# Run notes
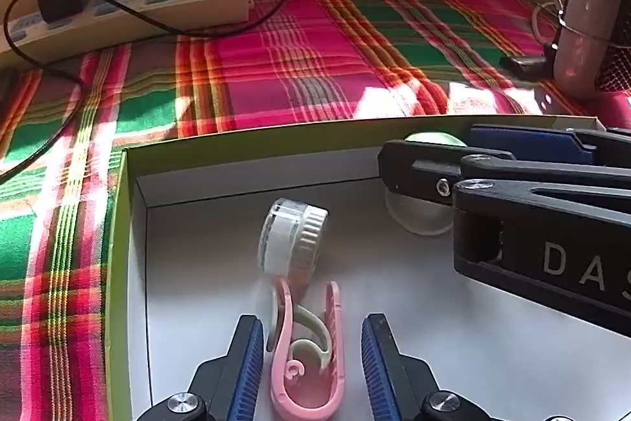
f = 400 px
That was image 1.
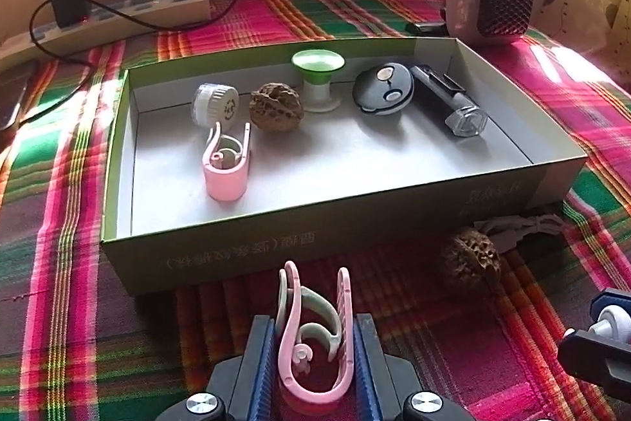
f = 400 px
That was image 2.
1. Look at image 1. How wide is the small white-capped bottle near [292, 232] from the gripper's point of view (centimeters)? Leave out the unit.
2.0
